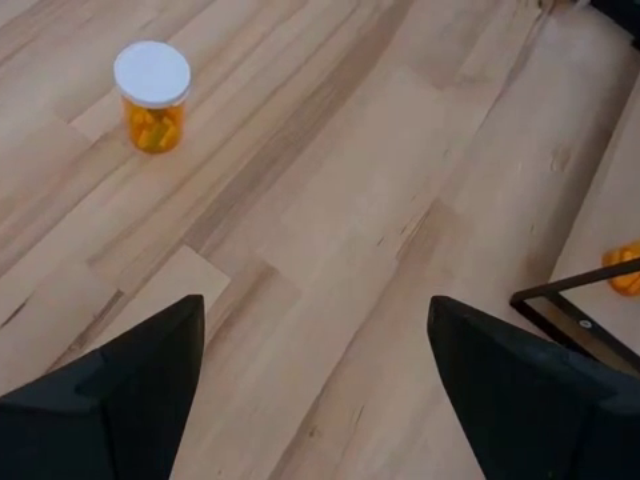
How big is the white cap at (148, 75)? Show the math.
Real size ≈ 4.4 cm
Edges: (115, 75), (190, 75)
Size in pixels = 190 - 115 = 75 px
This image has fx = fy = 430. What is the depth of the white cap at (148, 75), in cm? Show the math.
Depth = focal length * real size / size in pixels = 430 * 4.4 / 75 = 25.2 cm
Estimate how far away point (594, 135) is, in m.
0.442
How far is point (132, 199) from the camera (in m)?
0.303
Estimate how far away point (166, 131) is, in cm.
29.9
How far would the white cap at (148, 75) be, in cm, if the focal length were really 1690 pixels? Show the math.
Depth = focal length * real size / size in pixels = 1690 * 4.4 / 75 = 99.1 cm
